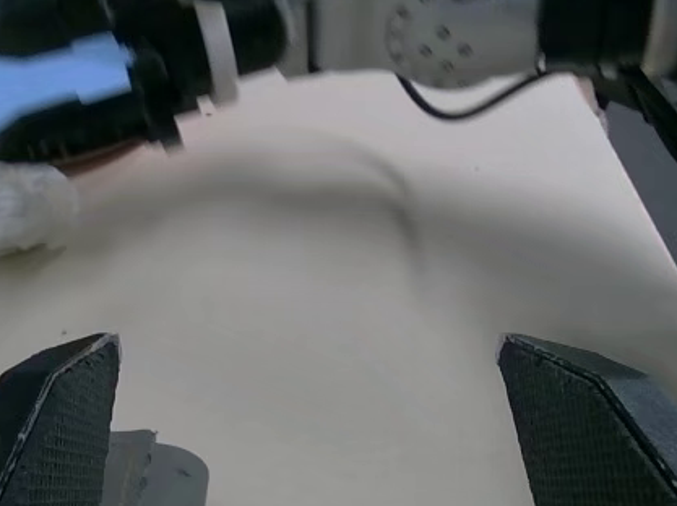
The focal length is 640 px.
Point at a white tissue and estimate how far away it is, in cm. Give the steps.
Position in the image: (15, 206)
Opposite edges: (8, 164), (8, 252)
Size in pixels = 252 - 164 = 88 px
True size ≈ 4.4 cm
Distance from the camera = focal length * true size / size in pixels = 640 * 4.4 / 88 = 32.0 cm
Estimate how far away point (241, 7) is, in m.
0.28
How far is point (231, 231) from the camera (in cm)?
33.3
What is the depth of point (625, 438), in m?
0.07
